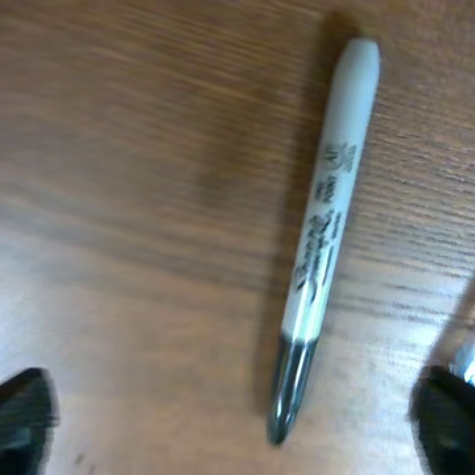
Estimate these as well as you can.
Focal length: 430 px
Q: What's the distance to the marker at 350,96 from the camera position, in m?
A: Roughly 0.106 m.
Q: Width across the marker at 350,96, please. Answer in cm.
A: Maybe 1.1 cm.
